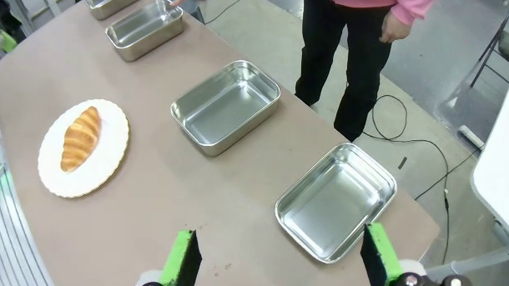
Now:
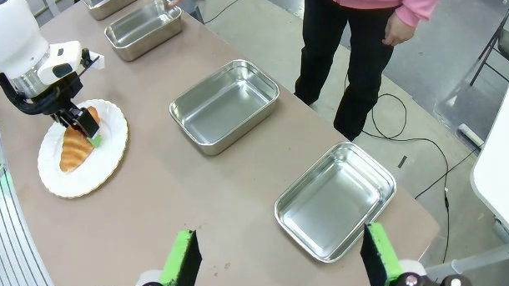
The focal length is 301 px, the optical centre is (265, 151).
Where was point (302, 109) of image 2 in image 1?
[303, 110]
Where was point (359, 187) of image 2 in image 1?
[359, 188]
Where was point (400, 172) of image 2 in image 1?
[401, 173]
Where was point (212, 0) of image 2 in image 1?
[213, 1]
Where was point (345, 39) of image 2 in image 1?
[344, 39]
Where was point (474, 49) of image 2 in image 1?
[474, 51]
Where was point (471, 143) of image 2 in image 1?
[472, 145]
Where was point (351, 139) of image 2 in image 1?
[352, 140]
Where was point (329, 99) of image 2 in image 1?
[329, 100]
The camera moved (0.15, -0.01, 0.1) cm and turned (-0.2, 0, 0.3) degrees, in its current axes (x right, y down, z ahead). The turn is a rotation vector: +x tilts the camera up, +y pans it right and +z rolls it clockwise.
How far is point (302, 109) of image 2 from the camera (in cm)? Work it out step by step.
Same point in image 1: (303, 110)
Lens distortion: small
Corrected for the turn = (303, 110) rotated by (0.2, 0, -0.3) degrees = (303, 109)
Disparity in x = 303 - 302 = 1 px, too small to triangulate
Estimated depth ~ 58.8 cm
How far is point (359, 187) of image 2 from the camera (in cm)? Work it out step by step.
Same point in image 1: (359, 188)
Lens distortion: small
Corrected for the turn = (359, 188) rotated by (0.2, 0, -0.3) degrees = (359, 186)
Disparity in y = 186 - 187 = -1 px, too small to triangulate
Estimated depth ~ 51.4 cm
